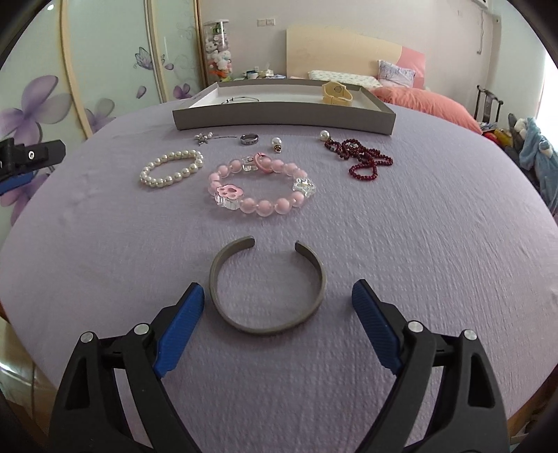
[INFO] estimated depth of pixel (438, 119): 37.9 centimeters
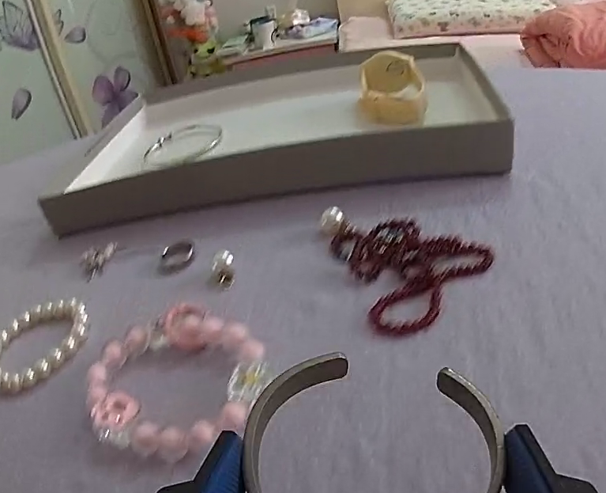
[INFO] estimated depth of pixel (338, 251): 24.4 centimeters
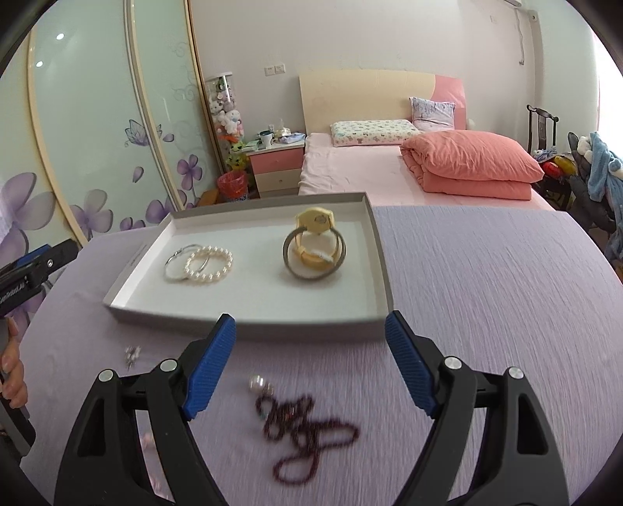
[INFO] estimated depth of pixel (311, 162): 141.0 centimeters
